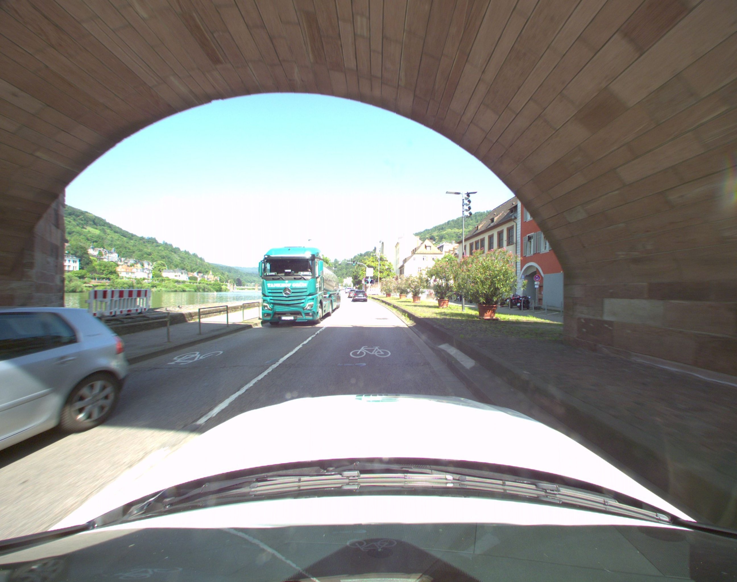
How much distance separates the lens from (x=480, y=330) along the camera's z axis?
7.91 meters

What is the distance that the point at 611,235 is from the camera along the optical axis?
4259mm

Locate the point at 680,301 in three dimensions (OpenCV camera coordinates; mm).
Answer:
(3971, 154, 3566)

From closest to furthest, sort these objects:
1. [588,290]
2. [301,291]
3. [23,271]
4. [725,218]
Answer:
1. [725,218]
2. [588,290]
3. [23,271]
4. [301,291]

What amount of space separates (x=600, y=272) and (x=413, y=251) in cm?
7350

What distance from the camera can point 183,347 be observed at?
7.92 metres

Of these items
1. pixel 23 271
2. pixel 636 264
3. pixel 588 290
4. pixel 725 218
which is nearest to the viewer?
pixel 725 218

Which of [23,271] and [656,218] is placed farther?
[23,271]

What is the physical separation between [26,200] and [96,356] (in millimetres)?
4847

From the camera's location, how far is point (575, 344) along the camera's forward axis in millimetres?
5416

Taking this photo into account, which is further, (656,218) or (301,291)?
(301,291)

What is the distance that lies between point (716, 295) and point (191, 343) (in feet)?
35.5

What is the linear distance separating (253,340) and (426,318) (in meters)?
6.40

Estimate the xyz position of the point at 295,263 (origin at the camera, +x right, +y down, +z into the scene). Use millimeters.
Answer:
(-3575, -1195, 12681)

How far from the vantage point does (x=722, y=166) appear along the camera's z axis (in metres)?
2.72

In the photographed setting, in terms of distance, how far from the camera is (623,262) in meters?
4.28

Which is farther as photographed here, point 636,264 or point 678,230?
point 636,264

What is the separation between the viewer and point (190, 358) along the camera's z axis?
6.83m

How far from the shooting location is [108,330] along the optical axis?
140 inches

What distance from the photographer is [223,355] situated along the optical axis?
7029mm

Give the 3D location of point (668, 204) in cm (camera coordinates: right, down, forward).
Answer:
(356, -101, 333)

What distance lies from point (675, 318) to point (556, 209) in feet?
7.68

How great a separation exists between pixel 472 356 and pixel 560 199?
3.16 metres
